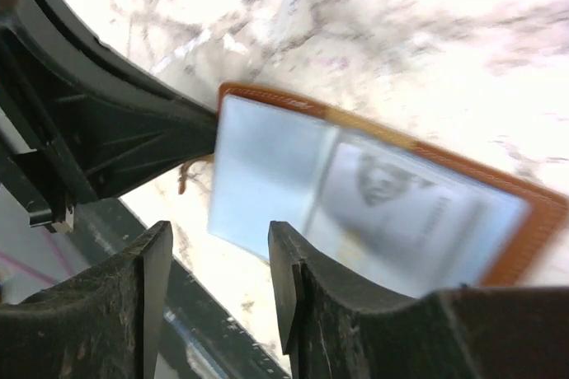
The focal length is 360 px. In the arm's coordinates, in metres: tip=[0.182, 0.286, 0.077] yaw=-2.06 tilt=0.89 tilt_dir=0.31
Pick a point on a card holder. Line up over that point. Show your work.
Card holder: at (476, 181)
Where the gripper would land: (290, 196)
Error right in the image ~ 0.079 m
Error up in the image ~ 0.022 m
Image right, in the arm's axes = (cos(yaw), sin(yaw)) = (cos(-2.06), sin(-2.06)) = (-0.470, -0.883)
Image up, in the arm's axes = (-sin(yaw), cos(yaw)) = (0.883, -0.470)
Move = error right * image right + error up * image up = 0.079 * (-0.470, -0.883) + 0.022 * (0.883, -0.470) = (-0.018, -0.080) m
Goal = tip + move = (0.182, 0.286) + (-0.018, -0.080) = (0.164, 0.206) m
Length of the move = sqrt((-0.018)**2 + (-0.080)**2) = 0.082 m
Lined up already (within 0.02 m)? 0.082 >= 0.02, so no
